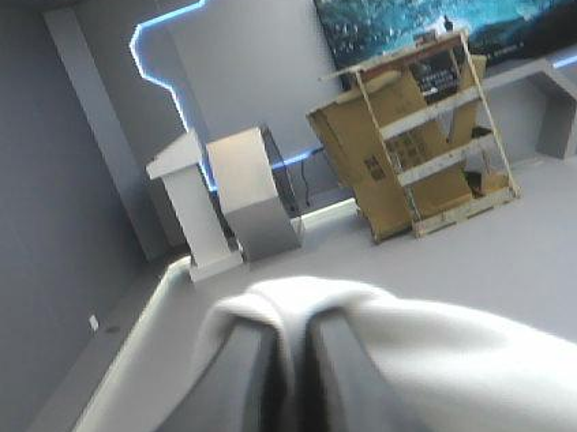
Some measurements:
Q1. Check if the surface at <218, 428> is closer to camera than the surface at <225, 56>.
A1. Yes

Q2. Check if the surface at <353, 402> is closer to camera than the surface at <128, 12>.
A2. Yes

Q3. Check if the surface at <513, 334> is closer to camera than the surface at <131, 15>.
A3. Yes

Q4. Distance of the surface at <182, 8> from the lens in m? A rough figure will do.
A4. 5.3

